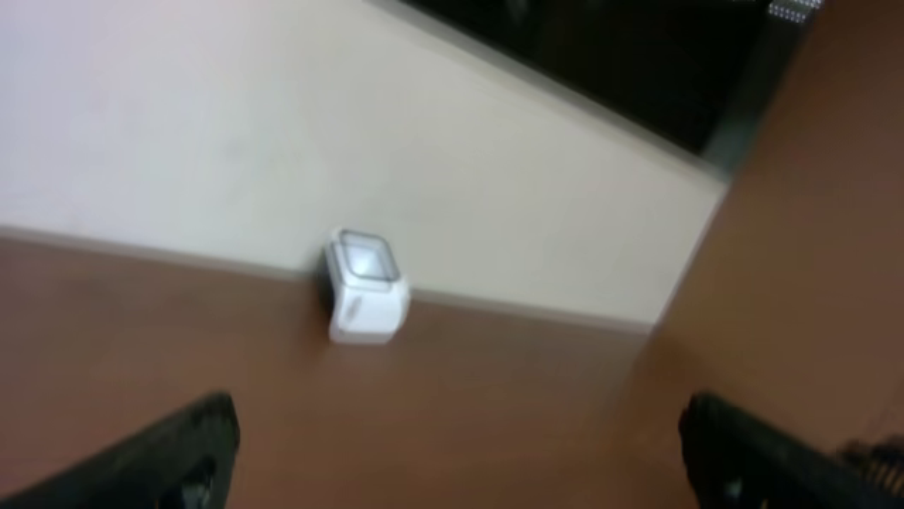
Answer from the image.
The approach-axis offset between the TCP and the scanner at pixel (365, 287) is 38.5 centimetres.
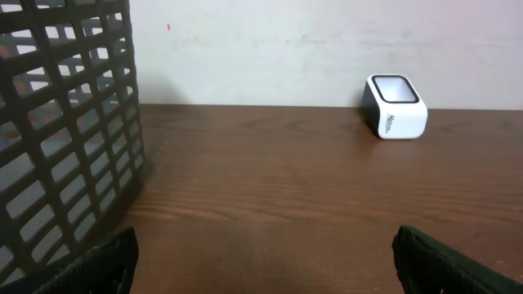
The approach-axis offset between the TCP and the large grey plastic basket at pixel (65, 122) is 11.2 centimetres.
